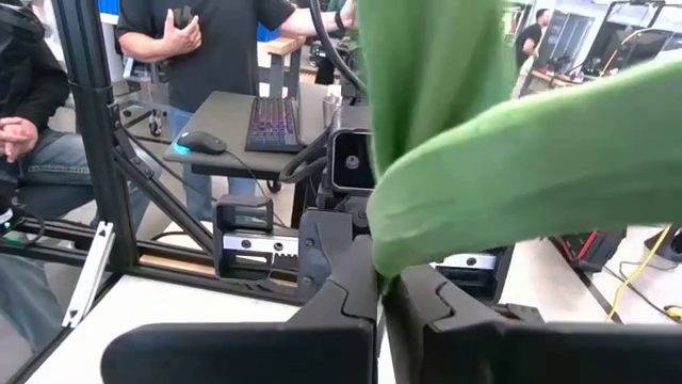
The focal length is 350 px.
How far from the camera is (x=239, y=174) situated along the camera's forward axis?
2.948 ft

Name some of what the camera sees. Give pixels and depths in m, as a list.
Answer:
- big green leaf [501, 160]: 0.057 m

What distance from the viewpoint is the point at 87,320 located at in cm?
50.3

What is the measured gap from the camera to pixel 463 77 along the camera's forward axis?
0.251ft

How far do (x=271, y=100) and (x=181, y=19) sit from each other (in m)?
0.40

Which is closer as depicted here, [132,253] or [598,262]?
[132,253]

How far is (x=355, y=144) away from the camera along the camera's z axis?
209mm

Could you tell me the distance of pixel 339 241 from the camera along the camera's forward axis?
19.5 cm

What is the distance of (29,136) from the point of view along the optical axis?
1143mm

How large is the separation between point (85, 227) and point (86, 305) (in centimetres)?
19.7

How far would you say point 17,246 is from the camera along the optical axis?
0.58 metres

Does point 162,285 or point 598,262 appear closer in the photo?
point 162,285

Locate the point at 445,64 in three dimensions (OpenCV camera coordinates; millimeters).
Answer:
(23, -29, 76)

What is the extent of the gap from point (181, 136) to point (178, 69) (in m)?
0.58

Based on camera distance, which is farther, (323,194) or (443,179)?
(323,194)

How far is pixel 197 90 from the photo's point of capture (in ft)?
4.44

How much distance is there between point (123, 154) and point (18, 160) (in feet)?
3.62

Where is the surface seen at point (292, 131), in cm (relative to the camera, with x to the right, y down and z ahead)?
(-15.7, -18.8, 104.7)
